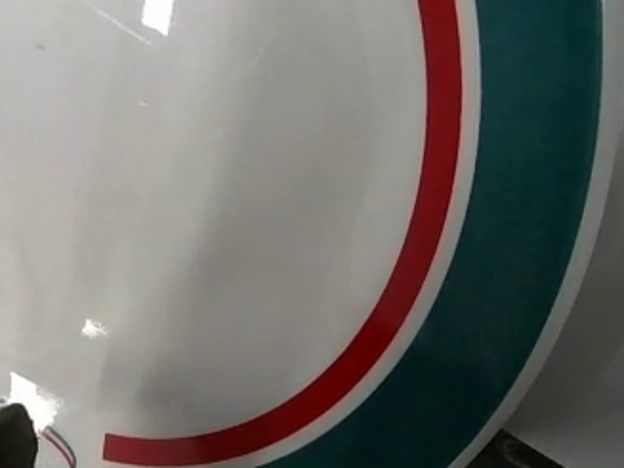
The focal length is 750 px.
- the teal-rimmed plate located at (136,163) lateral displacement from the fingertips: Left 2 centimeters.
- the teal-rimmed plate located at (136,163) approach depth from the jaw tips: 4 centimeters.
